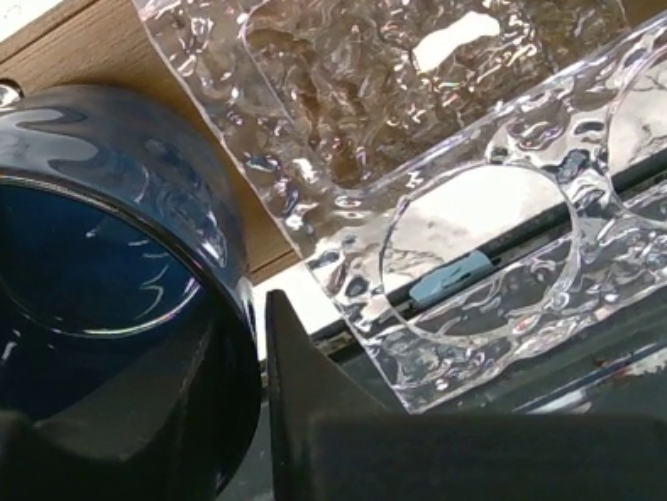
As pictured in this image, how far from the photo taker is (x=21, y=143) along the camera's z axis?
11.3cm

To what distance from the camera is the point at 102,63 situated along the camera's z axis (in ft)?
0.571

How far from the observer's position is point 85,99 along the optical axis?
15.3cm

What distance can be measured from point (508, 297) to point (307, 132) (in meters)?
0.054

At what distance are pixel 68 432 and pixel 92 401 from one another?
0.013 metres

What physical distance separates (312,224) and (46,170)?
4.5 cm

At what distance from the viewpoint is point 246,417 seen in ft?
0.428

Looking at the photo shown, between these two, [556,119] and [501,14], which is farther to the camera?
[501,14]

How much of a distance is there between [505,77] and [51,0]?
136 mm

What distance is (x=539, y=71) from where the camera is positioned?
0.635 feet

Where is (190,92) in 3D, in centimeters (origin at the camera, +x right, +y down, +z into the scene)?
(-2.3, -2.5, 10.2)

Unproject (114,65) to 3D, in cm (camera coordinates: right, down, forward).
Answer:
(-6.0, -5.1, 17.5)

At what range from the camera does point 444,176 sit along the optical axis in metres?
0.117

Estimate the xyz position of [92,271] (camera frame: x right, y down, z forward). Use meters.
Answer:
(-0.071, 0.006, 0.190)

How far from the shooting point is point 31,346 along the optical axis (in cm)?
18.0

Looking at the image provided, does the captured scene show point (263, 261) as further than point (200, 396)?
Yes

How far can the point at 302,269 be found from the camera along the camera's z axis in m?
0.240

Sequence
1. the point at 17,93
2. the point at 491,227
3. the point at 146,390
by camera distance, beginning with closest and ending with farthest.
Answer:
the point at 146,390, the point at 17,93, the point at 491,227

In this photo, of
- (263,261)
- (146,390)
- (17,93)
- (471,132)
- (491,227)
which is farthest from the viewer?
(491,227)

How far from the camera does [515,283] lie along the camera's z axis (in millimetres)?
134

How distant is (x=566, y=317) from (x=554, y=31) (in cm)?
9.4

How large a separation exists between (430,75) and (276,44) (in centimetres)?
4.5

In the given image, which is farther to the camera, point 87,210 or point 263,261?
point 263,261
